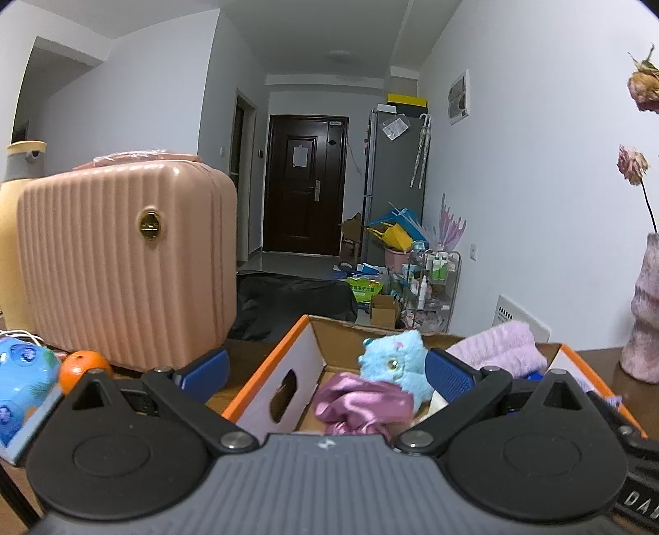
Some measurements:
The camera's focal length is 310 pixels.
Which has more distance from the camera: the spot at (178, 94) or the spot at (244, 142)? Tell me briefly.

The spot at (244, 142) lies farther out.

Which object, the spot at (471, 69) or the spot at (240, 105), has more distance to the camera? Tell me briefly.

The spot at (240, 105) is further away.

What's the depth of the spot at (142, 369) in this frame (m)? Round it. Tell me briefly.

It's about 0.3m away.

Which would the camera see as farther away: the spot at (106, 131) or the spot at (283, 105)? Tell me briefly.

The spot at (283, 105) is the farther one.

